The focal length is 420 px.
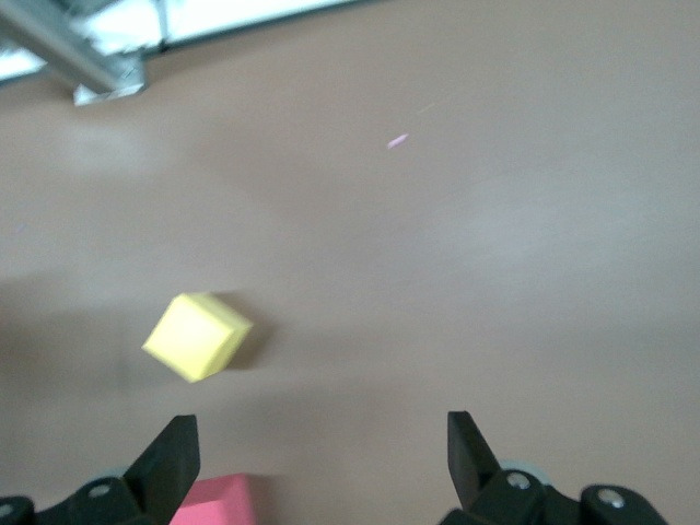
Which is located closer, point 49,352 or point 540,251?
point 540,251

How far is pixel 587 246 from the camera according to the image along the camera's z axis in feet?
1.405

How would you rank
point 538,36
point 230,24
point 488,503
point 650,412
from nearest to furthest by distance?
point 488,503
point 650,412
point 538,36
point 230,24

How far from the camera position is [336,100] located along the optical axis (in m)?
0.464

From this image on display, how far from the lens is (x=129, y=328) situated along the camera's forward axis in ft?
1.559

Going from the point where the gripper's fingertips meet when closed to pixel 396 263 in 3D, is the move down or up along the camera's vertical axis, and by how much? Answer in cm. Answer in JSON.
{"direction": "up", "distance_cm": 6.1}

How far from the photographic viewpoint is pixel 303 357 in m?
0.453

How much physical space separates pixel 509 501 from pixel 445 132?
40.8cm

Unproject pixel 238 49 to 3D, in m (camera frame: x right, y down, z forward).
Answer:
(-0.129, -0.244, 0.478)

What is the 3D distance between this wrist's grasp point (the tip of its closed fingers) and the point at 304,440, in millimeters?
314

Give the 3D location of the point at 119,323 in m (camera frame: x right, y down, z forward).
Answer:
(-0.264, 0.067, 0.477)

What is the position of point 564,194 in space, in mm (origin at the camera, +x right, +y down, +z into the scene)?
(219, -72, 433)

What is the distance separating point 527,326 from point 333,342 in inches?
7.93

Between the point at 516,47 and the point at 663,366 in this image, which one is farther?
the point at 516,47

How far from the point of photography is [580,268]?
0.428 meters

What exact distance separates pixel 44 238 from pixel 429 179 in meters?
0.449

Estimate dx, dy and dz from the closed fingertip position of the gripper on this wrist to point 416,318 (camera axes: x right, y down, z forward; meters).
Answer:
(0.077, -0.003, 0.279)

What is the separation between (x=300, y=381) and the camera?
17.80 inches

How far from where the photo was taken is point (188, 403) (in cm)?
46.4

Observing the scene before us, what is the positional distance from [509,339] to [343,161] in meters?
0.255

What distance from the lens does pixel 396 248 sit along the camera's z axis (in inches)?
17.68

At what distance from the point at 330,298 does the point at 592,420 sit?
291 millimetres

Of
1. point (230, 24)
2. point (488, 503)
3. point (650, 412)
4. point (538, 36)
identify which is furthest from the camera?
point (230, 24)

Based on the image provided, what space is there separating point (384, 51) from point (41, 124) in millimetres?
413

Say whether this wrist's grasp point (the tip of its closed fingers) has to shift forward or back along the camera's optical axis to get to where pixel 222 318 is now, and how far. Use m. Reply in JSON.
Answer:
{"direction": "forward", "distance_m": 0.265}

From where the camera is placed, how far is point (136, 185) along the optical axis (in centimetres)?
48.3

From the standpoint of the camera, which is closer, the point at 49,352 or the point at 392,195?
the point at 392,195
